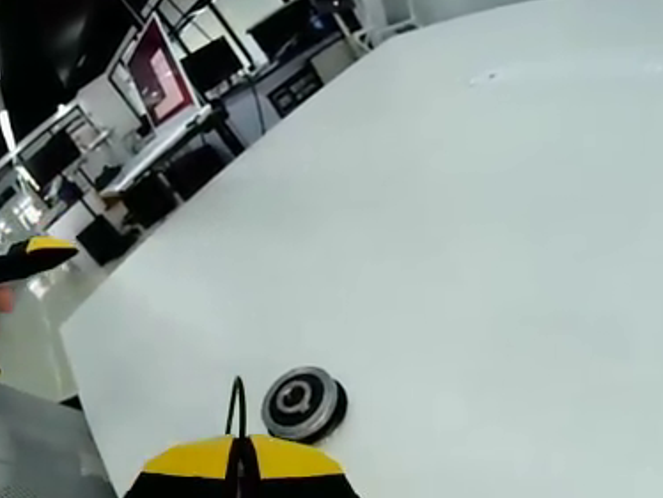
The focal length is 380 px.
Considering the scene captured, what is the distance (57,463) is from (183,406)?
0.419ft

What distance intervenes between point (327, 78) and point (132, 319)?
7.363 feet

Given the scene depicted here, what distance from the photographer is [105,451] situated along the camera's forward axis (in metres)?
0.220

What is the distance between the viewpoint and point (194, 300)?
34.8cm

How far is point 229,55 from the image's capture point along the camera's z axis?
8.417 ft

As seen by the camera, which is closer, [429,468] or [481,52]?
[429,468]

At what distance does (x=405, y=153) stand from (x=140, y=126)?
5.334 meters

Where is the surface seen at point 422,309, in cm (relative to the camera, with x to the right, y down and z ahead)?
(5.4, 3.4, 21.3)

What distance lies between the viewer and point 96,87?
4173mm

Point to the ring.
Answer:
[241, 408]

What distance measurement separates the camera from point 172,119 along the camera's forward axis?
0.793m

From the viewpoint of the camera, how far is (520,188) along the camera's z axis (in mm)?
250

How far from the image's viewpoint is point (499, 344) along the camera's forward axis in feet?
0.561

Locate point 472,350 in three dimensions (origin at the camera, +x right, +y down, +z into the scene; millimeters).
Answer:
(73, 49, 176)

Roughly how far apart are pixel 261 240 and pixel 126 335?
181mm

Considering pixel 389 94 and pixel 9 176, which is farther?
pixel 9 176

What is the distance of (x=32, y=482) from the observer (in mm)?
168

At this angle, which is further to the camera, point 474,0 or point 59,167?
point 59,167
